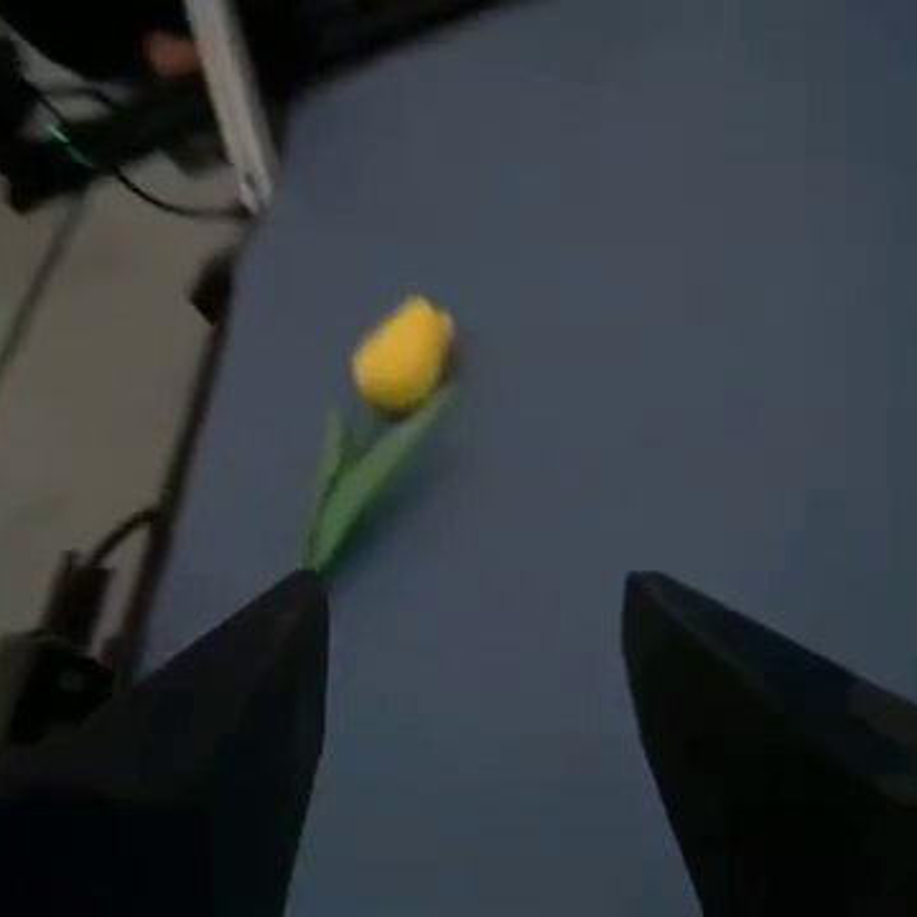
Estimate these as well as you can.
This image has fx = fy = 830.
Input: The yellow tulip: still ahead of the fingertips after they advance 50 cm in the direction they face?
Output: No.
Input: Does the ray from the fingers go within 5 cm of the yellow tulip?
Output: Yes.
